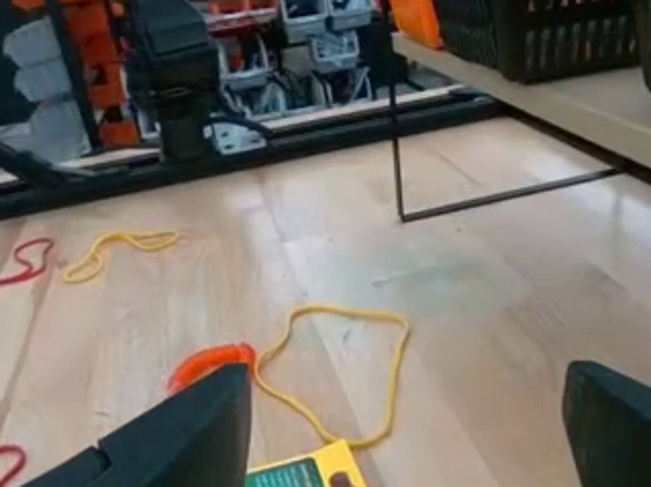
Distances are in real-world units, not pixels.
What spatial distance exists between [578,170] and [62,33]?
9.071 feet

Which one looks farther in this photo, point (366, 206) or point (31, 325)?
point (366, 206)

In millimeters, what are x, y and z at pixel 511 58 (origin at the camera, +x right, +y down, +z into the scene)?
(81, -80, 290)

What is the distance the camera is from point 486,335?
0.387 m

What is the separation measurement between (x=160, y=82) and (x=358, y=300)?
0.358 metres

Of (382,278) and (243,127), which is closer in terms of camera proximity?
(382,278)

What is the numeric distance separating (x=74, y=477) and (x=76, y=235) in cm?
59.9

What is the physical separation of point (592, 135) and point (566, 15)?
2.34 inches

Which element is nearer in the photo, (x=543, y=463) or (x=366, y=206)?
(x=543, y=463)

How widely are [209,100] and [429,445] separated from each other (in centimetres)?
51.3

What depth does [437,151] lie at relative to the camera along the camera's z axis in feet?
2.269

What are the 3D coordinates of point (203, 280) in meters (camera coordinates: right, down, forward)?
(-0.092, 0.028, 0.506)

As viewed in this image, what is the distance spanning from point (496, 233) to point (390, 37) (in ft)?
0.540

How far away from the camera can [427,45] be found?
1.328ft

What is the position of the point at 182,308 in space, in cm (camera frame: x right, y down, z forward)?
(-10.0, 4.6, 46.9)

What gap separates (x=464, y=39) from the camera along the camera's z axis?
0.336m

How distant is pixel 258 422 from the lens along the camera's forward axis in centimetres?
34.7

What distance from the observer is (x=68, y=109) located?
2997 millimetres

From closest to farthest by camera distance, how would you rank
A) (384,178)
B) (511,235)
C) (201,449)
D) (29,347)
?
(201,449), (29,347), (511,235), (384,178)

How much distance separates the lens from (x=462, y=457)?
30.1 centimetres

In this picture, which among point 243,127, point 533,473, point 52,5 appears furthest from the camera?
point 52,5

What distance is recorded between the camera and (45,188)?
2.323 ft

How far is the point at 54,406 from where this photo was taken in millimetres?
384
